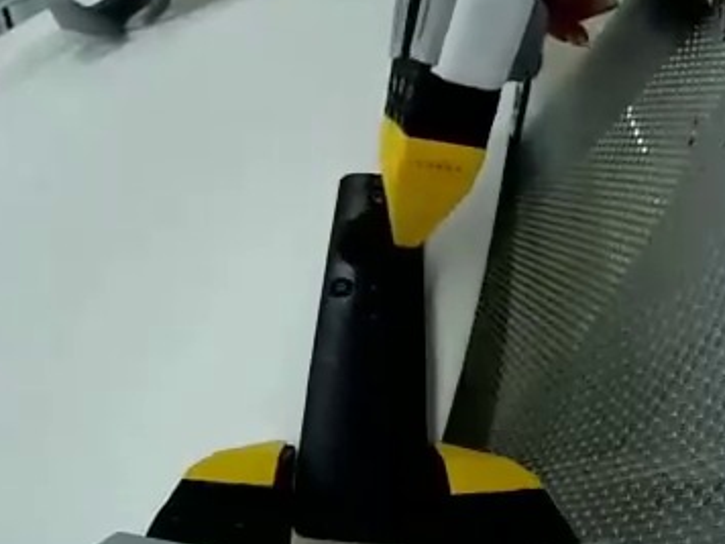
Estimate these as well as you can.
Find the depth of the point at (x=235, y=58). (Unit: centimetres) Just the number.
32.6

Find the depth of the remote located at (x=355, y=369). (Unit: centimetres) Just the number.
12.5

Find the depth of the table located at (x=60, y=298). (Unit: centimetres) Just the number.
16.7

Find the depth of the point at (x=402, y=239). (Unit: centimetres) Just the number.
14.9

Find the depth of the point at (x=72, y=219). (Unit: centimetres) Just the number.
20.2

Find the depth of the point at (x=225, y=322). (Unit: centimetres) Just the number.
16.1

